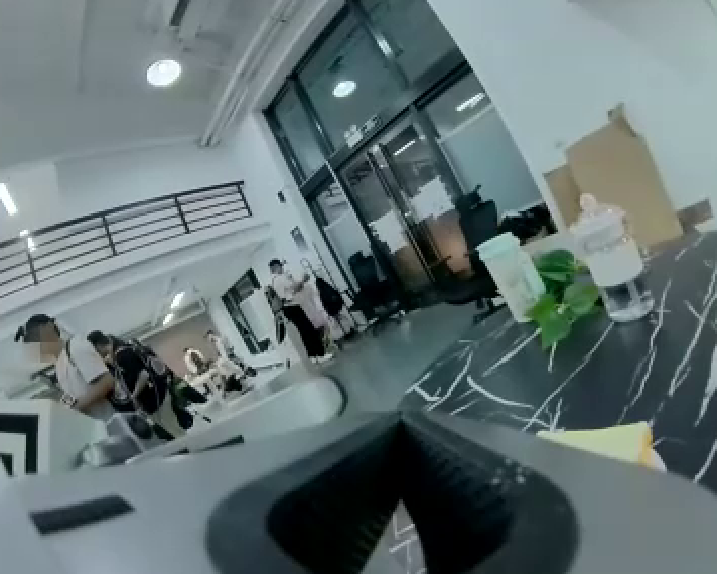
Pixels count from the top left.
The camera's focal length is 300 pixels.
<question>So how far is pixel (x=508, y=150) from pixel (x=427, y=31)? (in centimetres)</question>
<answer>approximately 174.6 centimetres</answer>
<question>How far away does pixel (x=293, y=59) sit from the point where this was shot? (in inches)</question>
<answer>approximately 155.4 inches</answer>
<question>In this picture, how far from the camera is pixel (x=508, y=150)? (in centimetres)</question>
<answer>approximately 287.7 centimetres</answer>
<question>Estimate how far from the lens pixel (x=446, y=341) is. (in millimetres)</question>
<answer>approximately 2523 millimetres</answer>
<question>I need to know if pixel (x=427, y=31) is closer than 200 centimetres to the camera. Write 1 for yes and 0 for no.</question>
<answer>0</answer>
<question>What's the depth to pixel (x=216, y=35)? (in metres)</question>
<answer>approximately 3.481 metres</answer>
